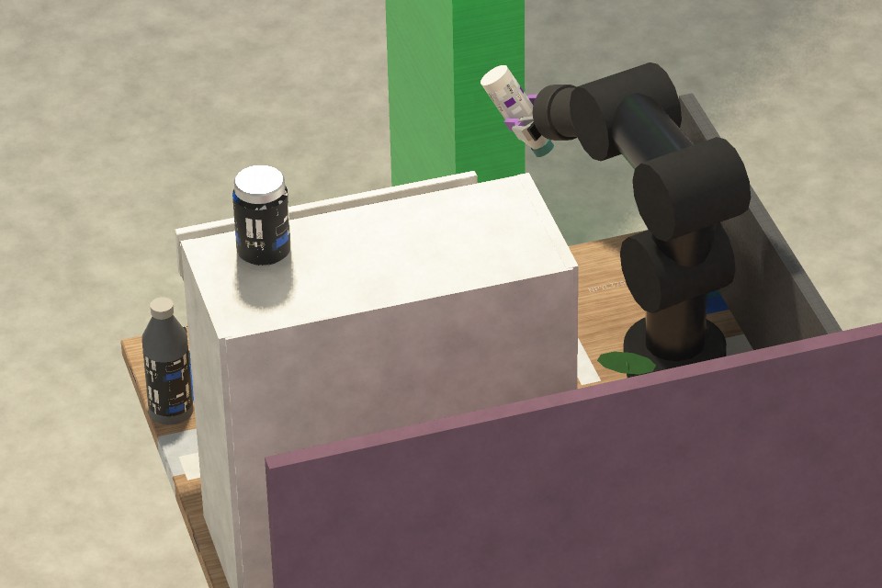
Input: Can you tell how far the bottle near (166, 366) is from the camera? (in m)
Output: 4.54 m, roughly.
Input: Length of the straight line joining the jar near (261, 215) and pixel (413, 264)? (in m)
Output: Straight line: 0.20 m.
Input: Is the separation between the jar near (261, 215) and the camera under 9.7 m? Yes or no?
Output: Yes.
